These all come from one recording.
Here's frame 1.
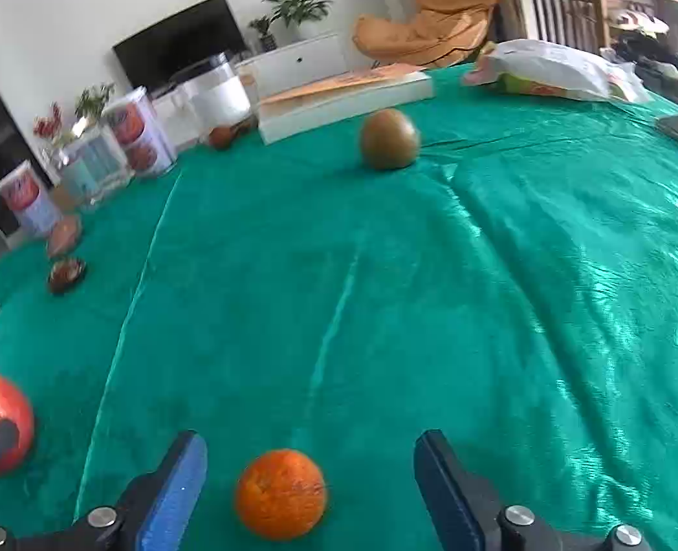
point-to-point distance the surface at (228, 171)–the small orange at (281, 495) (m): 0.363
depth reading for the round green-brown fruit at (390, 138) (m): 0.286
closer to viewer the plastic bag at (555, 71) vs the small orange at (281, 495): small orange
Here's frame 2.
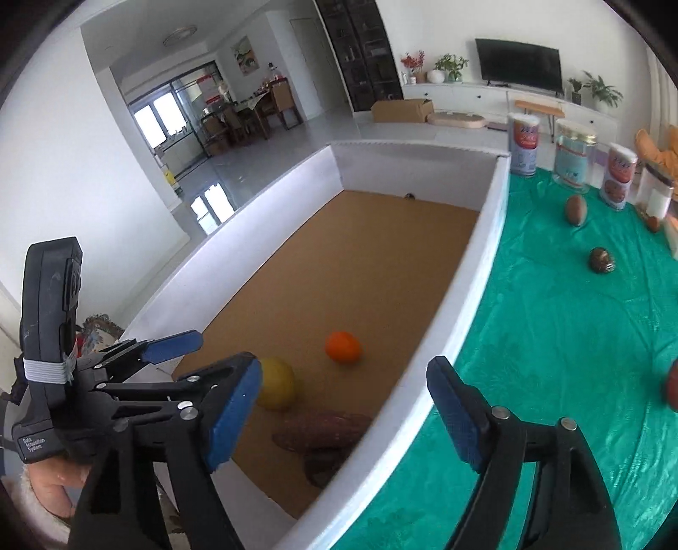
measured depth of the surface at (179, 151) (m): 3.610
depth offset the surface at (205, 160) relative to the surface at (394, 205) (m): 3.561
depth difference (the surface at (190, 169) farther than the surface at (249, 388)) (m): 3.710
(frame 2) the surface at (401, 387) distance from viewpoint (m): 0.119
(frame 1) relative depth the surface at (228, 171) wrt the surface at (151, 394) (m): 0.217
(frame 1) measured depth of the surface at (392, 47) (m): 1.637
